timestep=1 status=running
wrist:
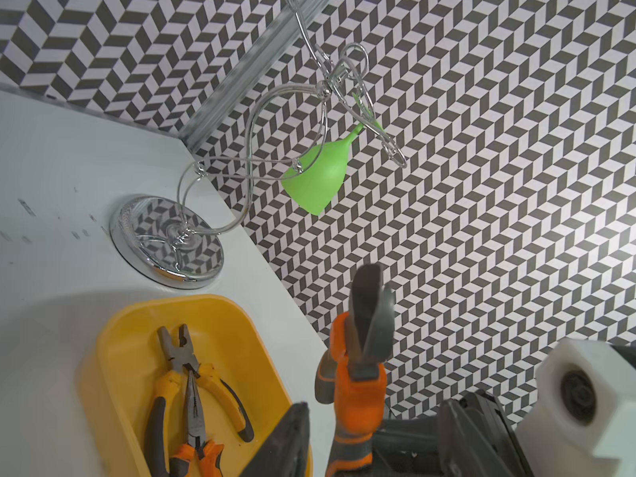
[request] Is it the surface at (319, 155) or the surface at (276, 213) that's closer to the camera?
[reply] the surface at (319, 155)
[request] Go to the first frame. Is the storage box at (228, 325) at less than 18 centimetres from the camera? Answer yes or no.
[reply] no
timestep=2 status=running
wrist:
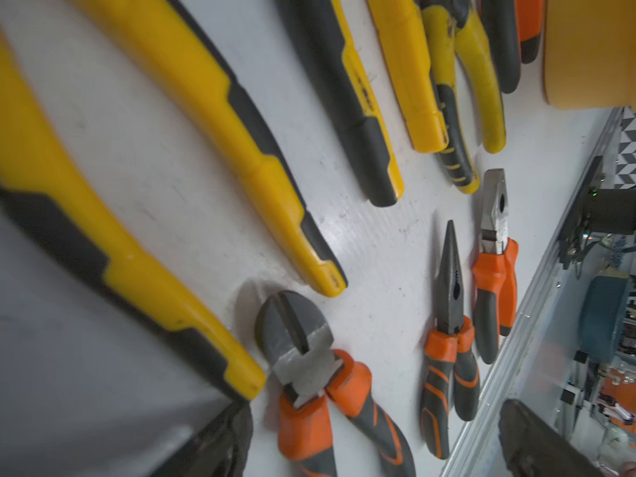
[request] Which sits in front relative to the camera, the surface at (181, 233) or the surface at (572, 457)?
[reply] the surface at (572, 457)
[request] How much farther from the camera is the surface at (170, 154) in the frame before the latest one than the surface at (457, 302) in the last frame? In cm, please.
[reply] 45.0 centimetres
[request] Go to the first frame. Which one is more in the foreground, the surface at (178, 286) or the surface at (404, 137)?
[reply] the surface at (178, 286)
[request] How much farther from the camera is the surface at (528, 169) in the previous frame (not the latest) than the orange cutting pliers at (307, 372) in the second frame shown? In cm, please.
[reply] 35.5 centimetres
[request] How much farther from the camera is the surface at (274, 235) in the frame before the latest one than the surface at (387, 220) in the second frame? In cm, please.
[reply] 52.7 centimetres
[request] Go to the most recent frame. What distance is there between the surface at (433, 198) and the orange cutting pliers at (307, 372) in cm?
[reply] 11.1 centimetres
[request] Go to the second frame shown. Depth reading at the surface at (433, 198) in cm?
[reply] 14.8 centimetres
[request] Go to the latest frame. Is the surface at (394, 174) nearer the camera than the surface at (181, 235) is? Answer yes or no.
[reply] no
